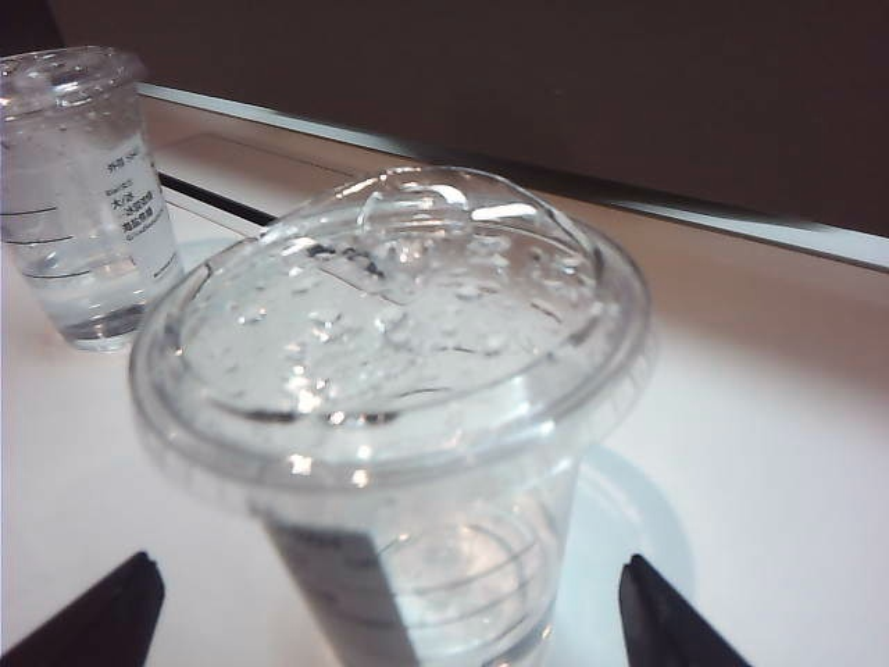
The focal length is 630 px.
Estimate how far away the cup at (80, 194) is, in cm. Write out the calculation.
Physical size ~ 14.0 cm
Opposite edges: (52, 51), (111, 349)
Size in pixels = sqrt((111 - 52)**2 + (349 - 51)**2) = 304 px
Distance from the camera = focal length * physical size / size in pixels = 630 * 14.0 / 304 = 29.0 cm
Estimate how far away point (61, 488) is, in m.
0.239
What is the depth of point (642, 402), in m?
0.248
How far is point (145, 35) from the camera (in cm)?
67.4
